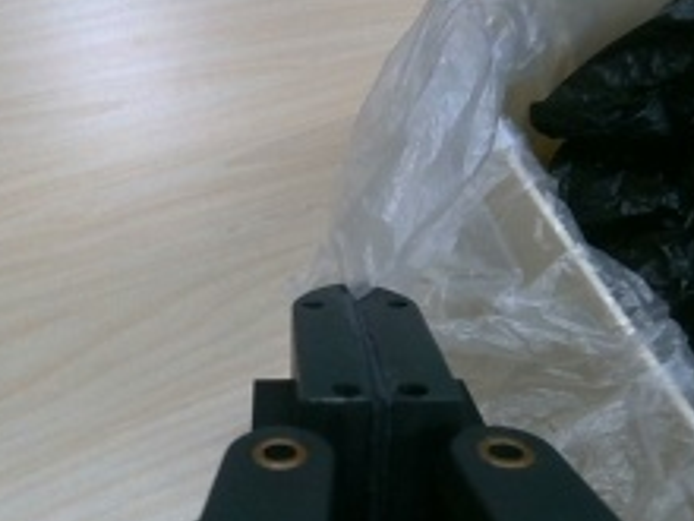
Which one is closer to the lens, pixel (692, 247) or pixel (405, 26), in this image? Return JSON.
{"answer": "pixel (692, 247)"}
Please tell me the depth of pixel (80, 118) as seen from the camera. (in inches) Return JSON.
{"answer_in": 12.8}
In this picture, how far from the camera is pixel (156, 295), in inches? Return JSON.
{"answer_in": 10.8}
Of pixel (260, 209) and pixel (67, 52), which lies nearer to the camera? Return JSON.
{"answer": "pixel (260, 209)"}
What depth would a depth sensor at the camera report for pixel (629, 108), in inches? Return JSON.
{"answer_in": 6.5}
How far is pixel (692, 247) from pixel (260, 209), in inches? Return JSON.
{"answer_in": 7.7}
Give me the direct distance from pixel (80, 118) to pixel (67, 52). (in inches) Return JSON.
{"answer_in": 2.0}
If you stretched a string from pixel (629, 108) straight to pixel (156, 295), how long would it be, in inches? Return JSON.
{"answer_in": 7.3}
